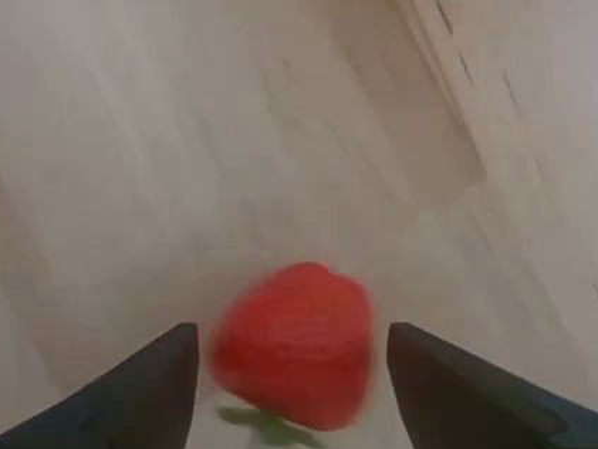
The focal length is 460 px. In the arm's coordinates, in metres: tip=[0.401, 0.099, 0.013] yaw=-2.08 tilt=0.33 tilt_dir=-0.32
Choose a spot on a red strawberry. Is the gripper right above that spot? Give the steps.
Red strawberry: pixel (291, 345)
Going straight down, the gripper lands at: (300, 336)
Gap right in the image ≈ -0.003 m
Gap up in the image ≈ -0.001 m
Image right, in the arm's axes = (cos(yaw), sin(yaw)) = (cos(-2.08), sin(-2.08)) = (-0.487, -0.873)
Image up, in the arm's axes = (-sin(yaw), cos(yaw)) = (0.873, -0.487)
Move = gap right × image right + gap up × image up = -0.003 × (-0.487, -0.873) + (-0.001) × (0.873, -0.487) = (0.001, 0.003) m
Goal = tip + move = (0.401, 0.099) + (0.001, 0.003) = (0.402, 0.102) m
Length of the move = √(0.001² + 0.003²) = 0.003 m
Lined up (within 0.02 m)? 0.003 < 0.02, so yes
